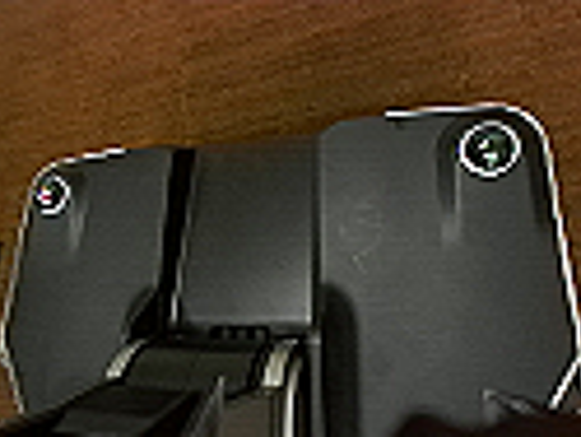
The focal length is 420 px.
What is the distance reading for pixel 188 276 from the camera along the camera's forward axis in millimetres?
517

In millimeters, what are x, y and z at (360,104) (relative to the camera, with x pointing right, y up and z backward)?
(119, 194, -713)

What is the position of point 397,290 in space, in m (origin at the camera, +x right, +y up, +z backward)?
(0.104, -0.070, -0.406)

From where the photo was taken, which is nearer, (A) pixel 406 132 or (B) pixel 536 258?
(B) pixel 536 258

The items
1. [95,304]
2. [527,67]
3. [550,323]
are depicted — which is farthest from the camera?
[527,67]

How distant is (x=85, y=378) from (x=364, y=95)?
0.58 m

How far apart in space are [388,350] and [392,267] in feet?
0.26

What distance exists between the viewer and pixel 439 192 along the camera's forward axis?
1.370 feet

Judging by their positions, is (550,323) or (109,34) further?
(109,34)

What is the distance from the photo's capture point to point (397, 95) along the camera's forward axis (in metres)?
0.69

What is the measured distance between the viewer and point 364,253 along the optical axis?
424mm

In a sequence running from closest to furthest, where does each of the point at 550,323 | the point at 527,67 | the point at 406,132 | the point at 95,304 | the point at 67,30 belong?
the point at 550,323 < the point at 406,132 < the point at 95,304 < the point at 527,67 < the point at 67,30

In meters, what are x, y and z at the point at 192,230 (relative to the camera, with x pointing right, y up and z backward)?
(-0.124, -0.015, -0.538)

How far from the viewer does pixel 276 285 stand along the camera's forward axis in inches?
18.73

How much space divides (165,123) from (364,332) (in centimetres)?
61.5

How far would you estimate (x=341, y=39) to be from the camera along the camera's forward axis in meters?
0.73

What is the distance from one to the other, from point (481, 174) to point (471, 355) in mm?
172

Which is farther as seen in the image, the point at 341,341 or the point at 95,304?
the point at 95,304

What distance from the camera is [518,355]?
369 millimetres

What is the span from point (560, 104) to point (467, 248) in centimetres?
37.0

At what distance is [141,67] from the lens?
2.841 feet

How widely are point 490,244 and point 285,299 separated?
218 millimetres

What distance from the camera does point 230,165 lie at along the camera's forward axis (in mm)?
556
